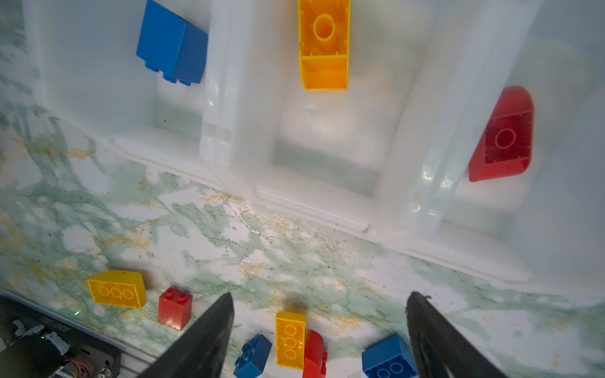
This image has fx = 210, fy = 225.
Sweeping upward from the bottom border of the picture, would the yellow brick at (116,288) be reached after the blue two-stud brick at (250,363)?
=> Yes
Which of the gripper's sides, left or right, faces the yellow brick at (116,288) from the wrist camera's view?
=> Left
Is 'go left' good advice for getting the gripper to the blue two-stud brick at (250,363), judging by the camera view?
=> Yes
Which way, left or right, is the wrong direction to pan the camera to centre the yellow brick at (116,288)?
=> Right
